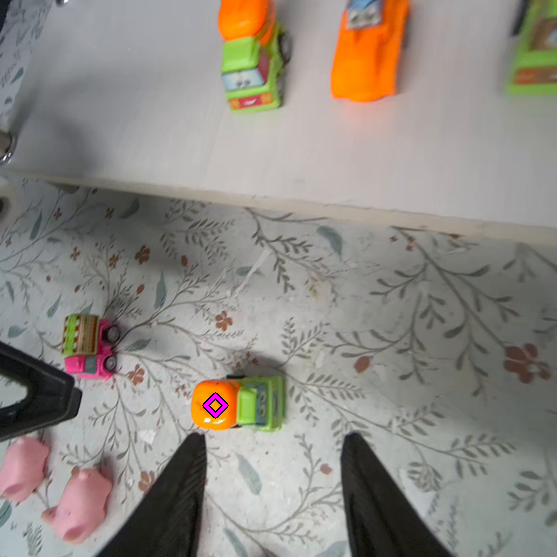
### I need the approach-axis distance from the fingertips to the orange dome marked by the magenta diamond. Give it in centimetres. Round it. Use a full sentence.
Projected onto the approach axis, the distance from the fingertips to the orange dome marked by the magenta diamond comes to 7 cm.

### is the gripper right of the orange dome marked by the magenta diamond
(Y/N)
Y

